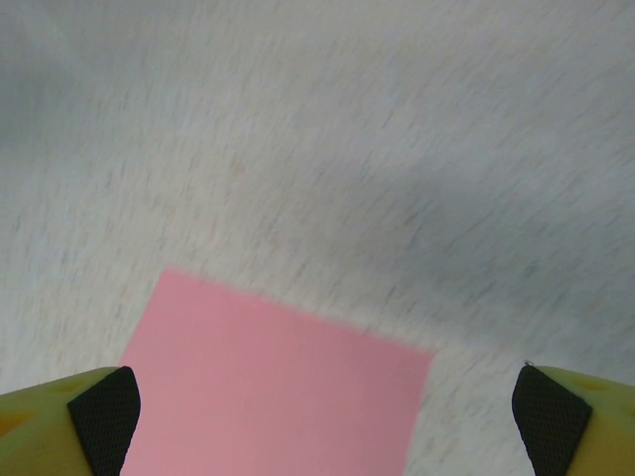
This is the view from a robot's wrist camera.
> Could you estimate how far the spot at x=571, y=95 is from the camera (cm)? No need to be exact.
28
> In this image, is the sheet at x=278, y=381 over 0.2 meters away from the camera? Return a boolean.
true
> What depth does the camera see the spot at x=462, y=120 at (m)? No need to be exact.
0.29
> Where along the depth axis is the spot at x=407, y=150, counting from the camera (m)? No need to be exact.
0.29
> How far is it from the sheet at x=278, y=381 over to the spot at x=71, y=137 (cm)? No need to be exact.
29
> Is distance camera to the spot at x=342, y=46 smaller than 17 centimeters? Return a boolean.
false
